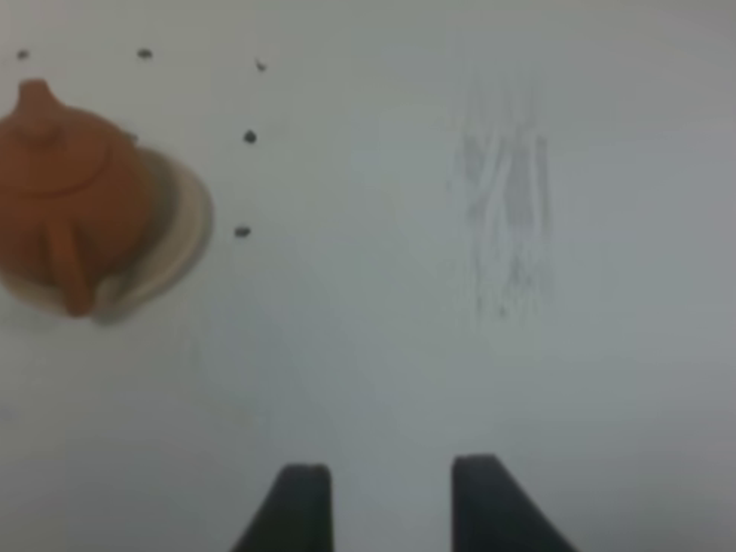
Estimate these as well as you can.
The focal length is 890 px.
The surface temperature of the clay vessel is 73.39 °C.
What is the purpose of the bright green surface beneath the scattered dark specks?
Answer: The surface beneath the specks is pale grey or whitish, not bright green, and its purpose is not evident.
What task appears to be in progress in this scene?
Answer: A gripper appears to be positioned over a table for handling tea items, although the exact task is not clear.
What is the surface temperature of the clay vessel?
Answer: 73.39 °C
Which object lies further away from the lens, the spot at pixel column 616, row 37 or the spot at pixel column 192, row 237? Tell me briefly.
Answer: Looks like the spot at pixel column 616, row 37.
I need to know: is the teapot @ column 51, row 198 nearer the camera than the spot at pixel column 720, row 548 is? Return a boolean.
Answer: False
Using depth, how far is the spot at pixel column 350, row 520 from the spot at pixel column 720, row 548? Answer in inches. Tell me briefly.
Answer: I'd say 10.5 inches.
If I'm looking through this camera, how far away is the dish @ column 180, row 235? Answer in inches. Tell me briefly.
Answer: 17.9 inches or so.
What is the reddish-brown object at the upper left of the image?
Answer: A teapot.
